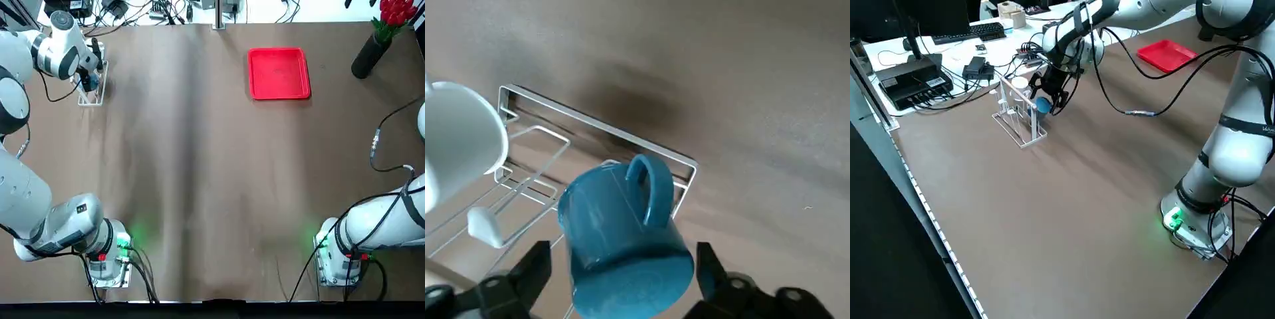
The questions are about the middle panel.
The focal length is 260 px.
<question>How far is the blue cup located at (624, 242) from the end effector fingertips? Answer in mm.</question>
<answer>37 mm, roughly.</answer>
